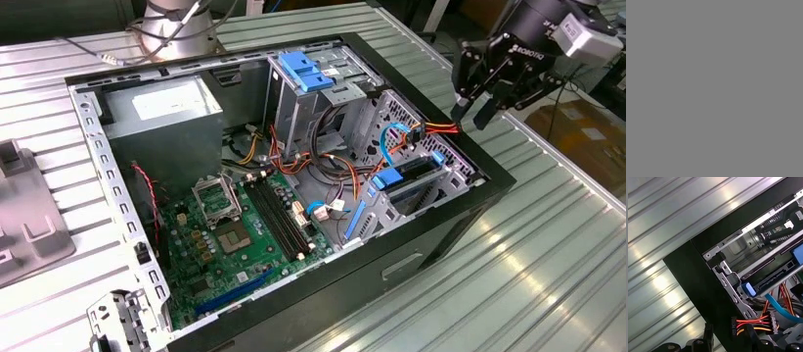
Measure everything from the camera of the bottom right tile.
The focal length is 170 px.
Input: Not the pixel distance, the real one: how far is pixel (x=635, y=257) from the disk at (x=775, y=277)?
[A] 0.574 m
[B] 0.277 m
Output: [B]
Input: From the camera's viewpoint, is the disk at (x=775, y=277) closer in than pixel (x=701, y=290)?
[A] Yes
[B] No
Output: [B]
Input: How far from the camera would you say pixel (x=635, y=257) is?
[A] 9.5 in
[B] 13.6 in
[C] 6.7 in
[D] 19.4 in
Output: [B]
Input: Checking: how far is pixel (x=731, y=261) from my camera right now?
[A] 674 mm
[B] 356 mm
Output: [B]
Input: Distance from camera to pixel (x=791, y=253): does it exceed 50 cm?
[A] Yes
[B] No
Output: [B]
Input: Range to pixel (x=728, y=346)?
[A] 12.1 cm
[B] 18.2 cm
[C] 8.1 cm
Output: [B]
